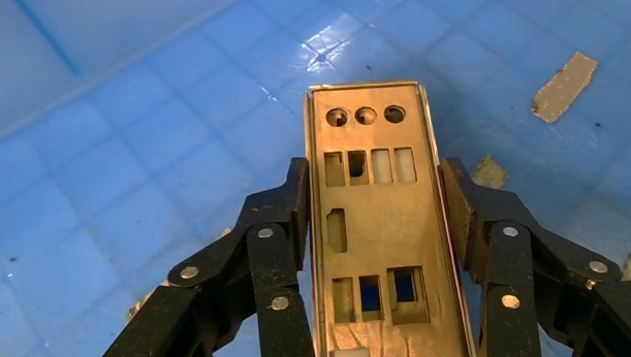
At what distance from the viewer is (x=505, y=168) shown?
0.174m

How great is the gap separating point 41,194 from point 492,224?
177mm

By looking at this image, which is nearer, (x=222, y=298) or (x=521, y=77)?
(x=222, y=298)

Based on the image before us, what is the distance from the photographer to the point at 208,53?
222 millimetres

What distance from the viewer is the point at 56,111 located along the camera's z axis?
21.4 centimetres

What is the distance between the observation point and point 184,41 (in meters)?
0.227

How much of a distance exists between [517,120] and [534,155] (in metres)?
0.018

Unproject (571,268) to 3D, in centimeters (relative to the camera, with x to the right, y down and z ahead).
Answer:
(5.9, 2.1, 10.0)

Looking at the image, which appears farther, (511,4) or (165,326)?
(511,4)

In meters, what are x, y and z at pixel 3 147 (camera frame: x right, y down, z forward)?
(-0.137, -0.014, 0.206)

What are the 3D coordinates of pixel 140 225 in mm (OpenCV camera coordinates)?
(-68, 18, 181)

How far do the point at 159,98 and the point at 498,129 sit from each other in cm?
15.2

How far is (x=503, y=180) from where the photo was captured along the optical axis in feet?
0.565

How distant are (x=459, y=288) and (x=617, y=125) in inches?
4.17

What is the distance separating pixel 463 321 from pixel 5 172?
19.4 cm

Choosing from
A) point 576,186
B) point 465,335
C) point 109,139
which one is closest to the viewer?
point 465,335

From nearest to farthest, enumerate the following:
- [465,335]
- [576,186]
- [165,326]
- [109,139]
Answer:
[165,326] < [465,335] < [576,186] < [109,139]

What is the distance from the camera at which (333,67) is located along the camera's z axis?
20.9 cm

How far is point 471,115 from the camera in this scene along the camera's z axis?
0.188 meters

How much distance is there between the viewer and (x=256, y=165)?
0.188 meters

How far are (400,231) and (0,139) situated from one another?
0.182 m

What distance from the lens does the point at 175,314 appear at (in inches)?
3.73

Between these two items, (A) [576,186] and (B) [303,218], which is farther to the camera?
(A) [576,186]
